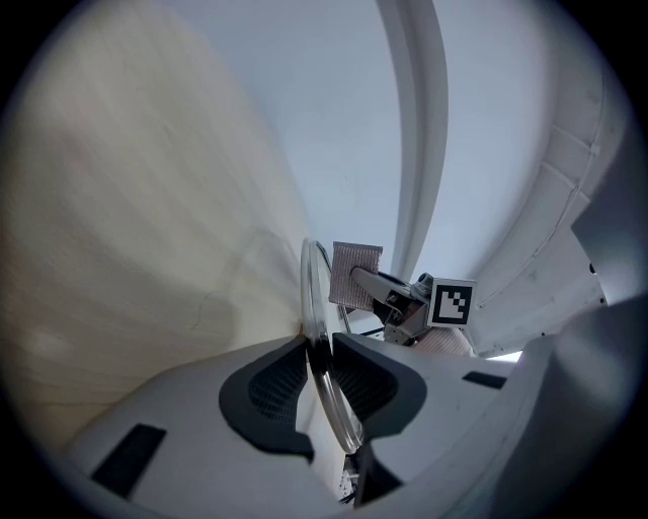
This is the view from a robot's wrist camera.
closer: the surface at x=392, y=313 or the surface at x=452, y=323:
the surface at x=452, y=323
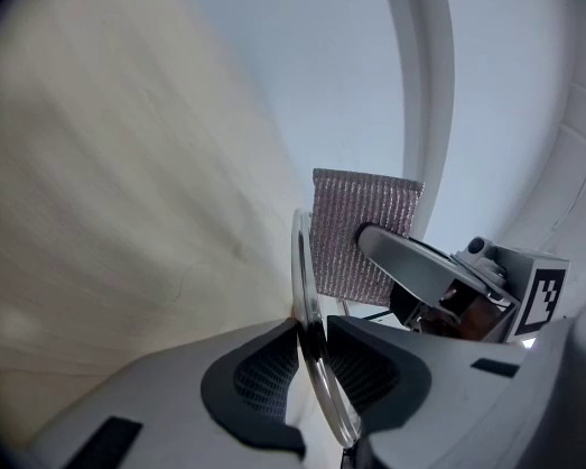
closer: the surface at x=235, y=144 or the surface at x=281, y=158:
the surface at x=235, y=144
